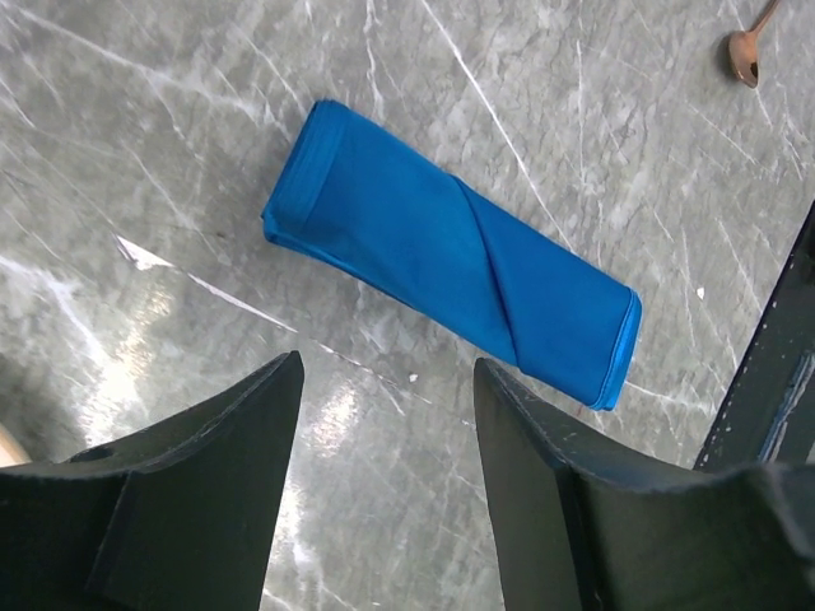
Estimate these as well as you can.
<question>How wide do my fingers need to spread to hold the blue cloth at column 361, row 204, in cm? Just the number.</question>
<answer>7.7</answer>
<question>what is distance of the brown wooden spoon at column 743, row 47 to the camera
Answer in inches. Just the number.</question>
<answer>14.4</answer>
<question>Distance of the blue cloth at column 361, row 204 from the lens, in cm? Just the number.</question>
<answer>25.7</answer>
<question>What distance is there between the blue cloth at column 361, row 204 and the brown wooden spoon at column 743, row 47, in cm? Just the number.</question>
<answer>32.5</answer>
